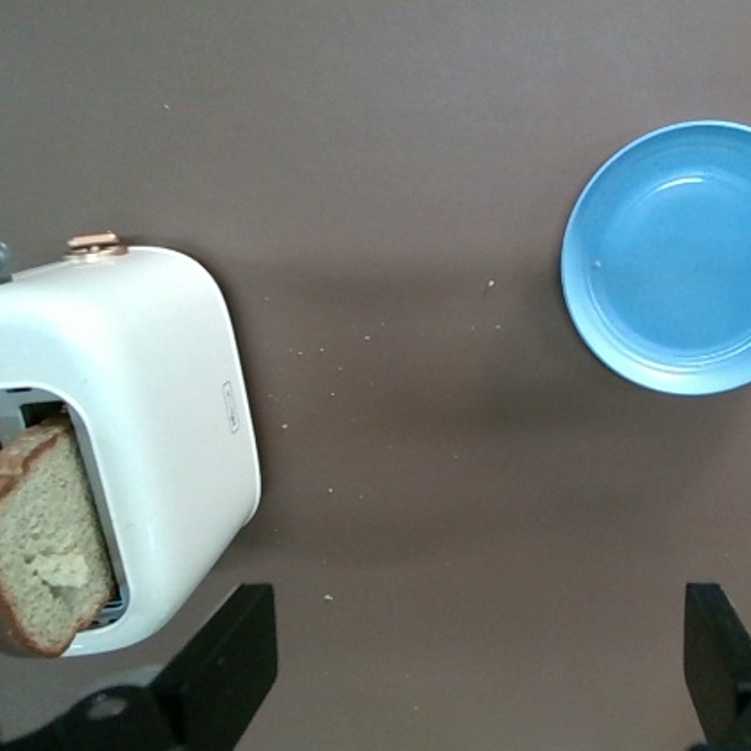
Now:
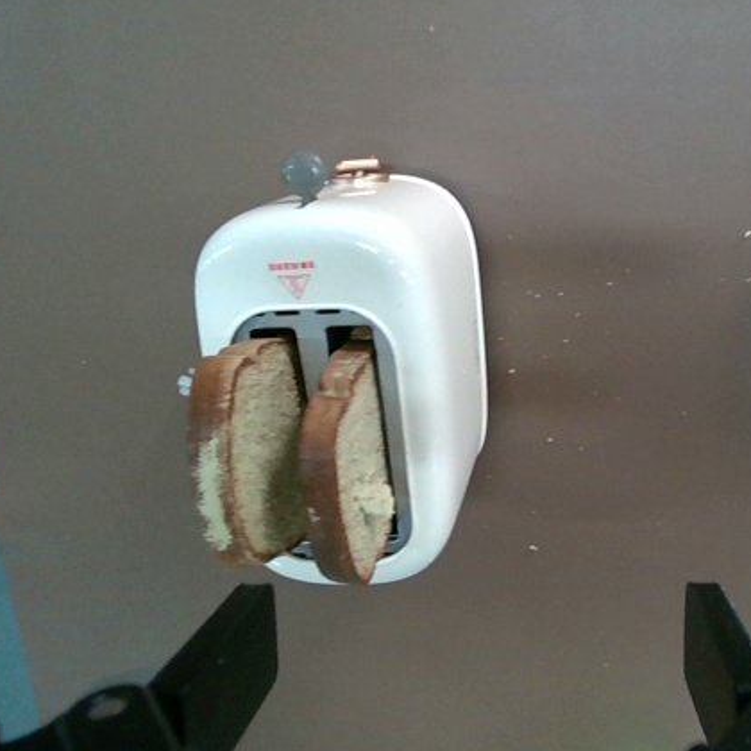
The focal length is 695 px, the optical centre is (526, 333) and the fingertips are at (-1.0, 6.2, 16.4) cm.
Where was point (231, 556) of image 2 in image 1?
out of view
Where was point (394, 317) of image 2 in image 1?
[82, 392]
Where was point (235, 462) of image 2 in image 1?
out of view
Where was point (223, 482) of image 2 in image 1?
out of view
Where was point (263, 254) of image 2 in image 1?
out of view
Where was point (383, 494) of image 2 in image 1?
[74, 565]
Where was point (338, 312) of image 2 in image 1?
[29, 389]
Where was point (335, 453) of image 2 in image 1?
out of view
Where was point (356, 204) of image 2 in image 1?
[45, 285]
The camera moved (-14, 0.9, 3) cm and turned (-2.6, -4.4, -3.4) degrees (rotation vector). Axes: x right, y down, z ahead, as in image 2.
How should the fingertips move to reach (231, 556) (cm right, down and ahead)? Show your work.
In image 1: out of view, so can't triangulate
Depth by eye: about 30.5 cm
Right of the camera = (x - centre x) * depth / focal length = (231 - 526) * 30.5 / 695 = -12.9 cm
Down from the camera = (y - centre y) * depth / focal length = (556 - 333) * 30.5 / 695 = 9.8 cm
Offset = (right, down, depth) - fingertips = (-12.9, 9.8, 30.5) - (-1.0, 6.2, 16.4) = (-11.9, 3.6, 14.1) cm
Would the fingertips close on that exact spot? no
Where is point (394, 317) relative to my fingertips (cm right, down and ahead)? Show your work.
In image 1: (82, 392)
Lens distortion: small
Corrected for the turn = (82, 392) rotated by (2.6, 4.4, 3.4) degrees = (153, 335)
Shift in x = 153 - 394 = -241 px
Pixels from centre = 153 - 526 = -373 px
Depth = (focal length * move right - pixels from centre * move ahead) / shift = (695 * (-14) - (-373) * 3) / (-241) = (-9730 - (-1119)) / (-241) = -8611 / (-241) = 35.7 cm
Right of the camera = (x - centre x) * depth / focal length = (394 - 526) * 35.7 / 695 = -6.8 cm
Down from the camera = (y - centre y) * depth / focal length = (317 - 333) * 35.7 / 695 = -0.8 cm
Offset = (right, down, depth) - fingertips = (-6.8, -0.8, 35.7) - (-1.0, 6.2, 16.4) = (-5.8, -7.0, 19.3) cm
Would the fingertips close on that exact spot? no
